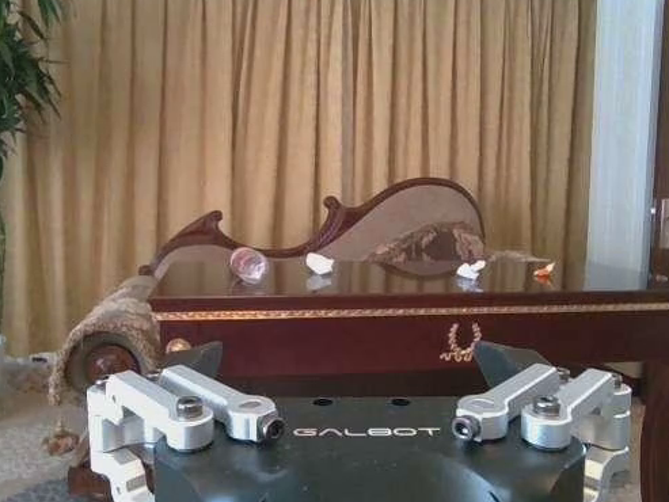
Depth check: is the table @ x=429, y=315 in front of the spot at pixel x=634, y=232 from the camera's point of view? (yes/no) Yes.
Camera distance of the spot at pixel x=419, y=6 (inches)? The camera is 126.1 in from the spot at pixel x=419, y=6.
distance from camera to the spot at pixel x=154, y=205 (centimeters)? 295.4 cm, roughly.
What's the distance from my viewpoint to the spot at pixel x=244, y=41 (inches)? 117.4 in from the camera.
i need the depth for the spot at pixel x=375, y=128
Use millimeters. About 3196 mm from the camera.
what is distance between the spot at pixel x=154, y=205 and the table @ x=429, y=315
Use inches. Somewhere around 89.9 in.
